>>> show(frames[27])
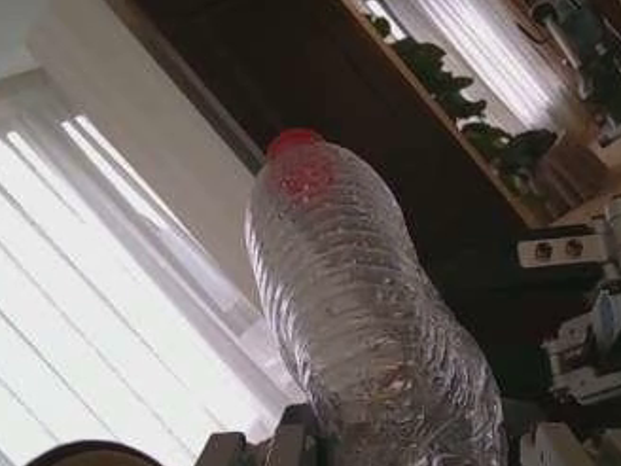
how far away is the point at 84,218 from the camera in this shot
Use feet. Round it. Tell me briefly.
10 feet.
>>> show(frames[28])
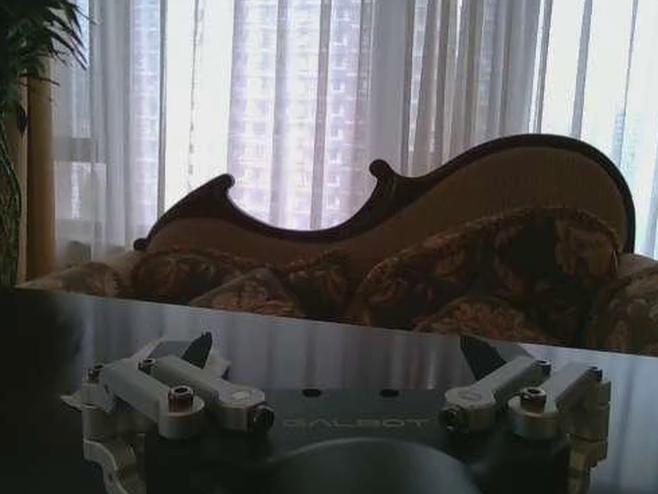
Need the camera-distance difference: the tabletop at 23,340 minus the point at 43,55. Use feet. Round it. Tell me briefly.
Just about -5 feet.
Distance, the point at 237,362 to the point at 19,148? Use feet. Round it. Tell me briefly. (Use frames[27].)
Roughly 4 feet.
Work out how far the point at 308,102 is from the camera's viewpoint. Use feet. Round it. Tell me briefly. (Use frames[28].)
Somewhere near 7 feet.
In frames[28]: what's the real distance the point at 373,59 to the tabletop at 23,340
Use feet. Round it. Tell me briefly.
Estimated: 7 feet.
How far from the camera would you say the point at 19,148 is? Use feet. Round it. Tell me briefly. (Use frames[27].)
Maybe 10 feet.
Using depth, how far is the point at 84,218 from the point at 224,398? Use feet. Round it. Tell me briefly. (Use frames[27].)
My estimate is 3 feet.
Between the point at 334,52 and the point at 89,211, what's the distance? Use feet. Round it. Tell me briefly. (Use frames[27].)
They're about 4 feet apart.
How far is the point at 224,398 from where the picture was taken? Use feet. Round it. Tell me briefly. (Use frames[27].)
It's 10 feet away.
